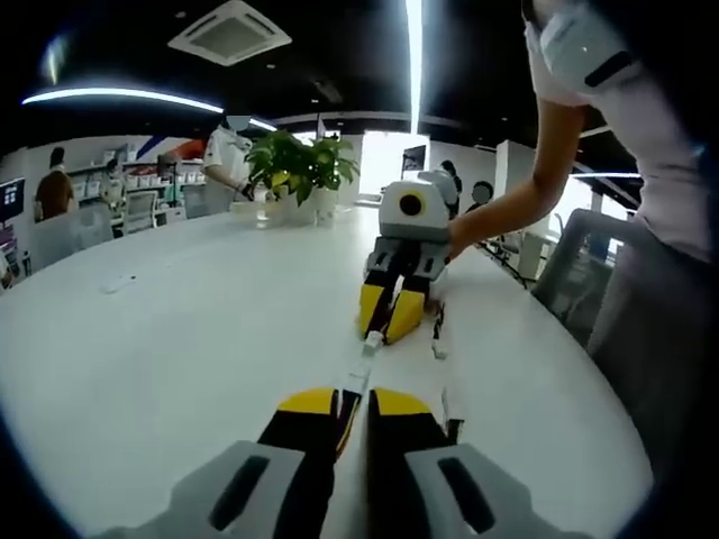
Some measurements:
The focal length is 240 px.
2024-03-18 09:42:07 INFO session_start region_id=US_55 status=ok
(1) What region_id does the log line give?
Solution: US_55
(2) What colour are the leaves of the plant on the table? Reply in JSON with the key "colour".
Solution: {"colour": "green"}
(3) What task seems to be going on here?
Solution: Handling small white connectors with two grippers
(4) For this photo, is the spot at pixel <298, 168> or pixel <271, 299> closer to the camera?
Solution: pixel <271, 299>
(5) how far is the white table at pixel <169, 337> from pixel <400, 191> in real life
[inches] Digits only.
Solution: 10.3
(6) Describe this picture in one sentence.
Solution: In a busy office, two grippers work with small pale parts on a big tabletop, with a leafy plant and several people in the background.
